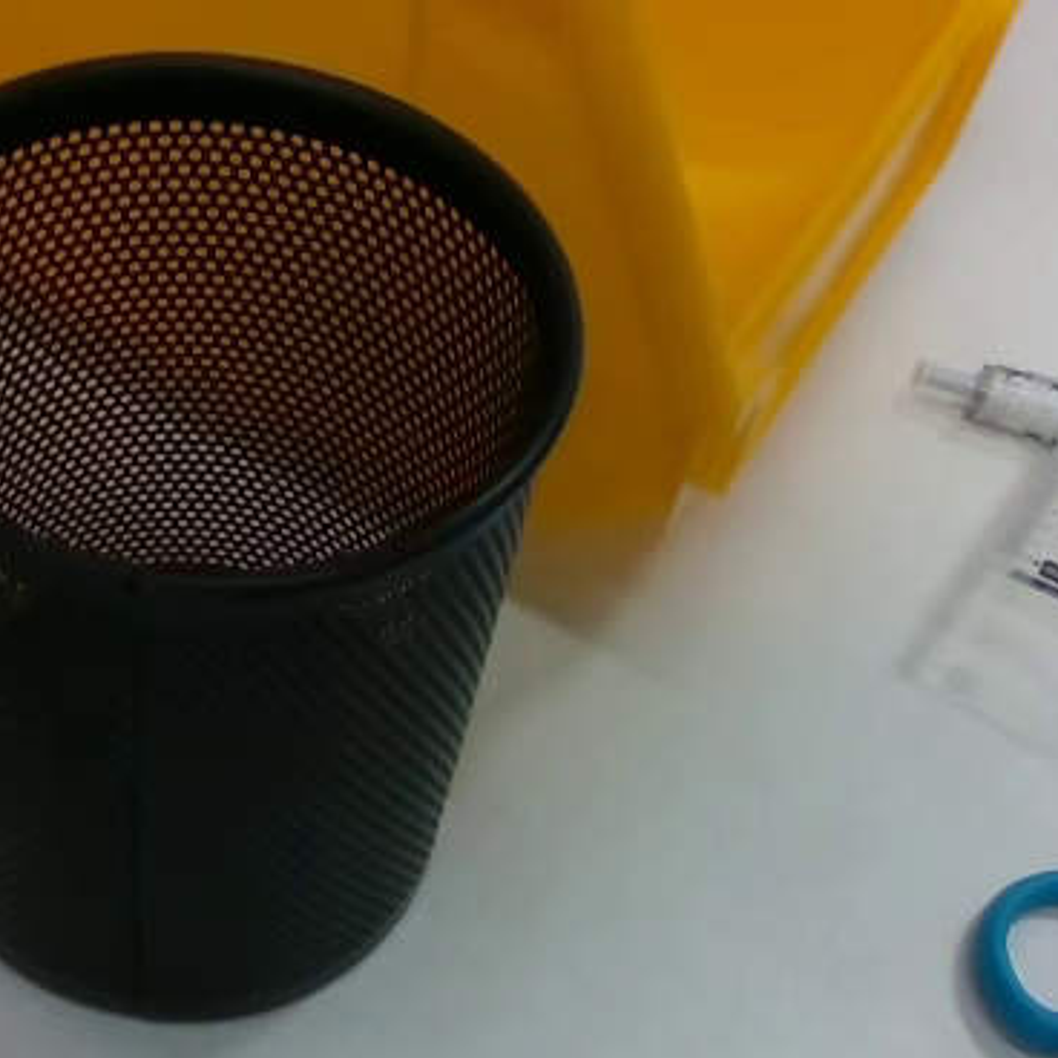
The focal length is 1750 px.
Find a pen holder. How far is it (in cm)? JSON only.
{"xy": [194, 573], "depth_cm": 17.1}
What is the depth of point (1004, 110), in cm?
40.1
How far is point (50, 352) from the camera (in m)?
0.240
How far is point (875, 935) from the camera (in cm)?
27.3
